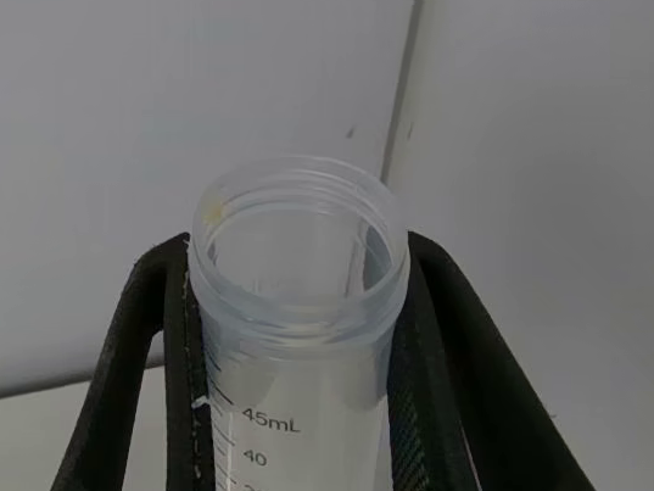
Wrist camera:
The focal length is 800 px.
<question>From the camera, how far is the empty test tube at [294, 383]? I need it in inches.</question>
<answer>approximately 5.9 inches</answer>
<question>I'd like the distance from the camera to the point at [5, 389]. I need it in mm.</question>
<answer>approximately 391 millimetres</answer>
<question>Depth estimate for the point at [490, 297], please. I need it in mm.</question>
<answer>approximately 311 millimetres</answer>
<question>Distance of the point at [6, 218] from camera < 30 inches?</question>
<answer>yep</answer>
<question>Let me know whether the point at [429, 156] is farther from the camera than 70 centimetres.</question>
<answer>nope</answer>
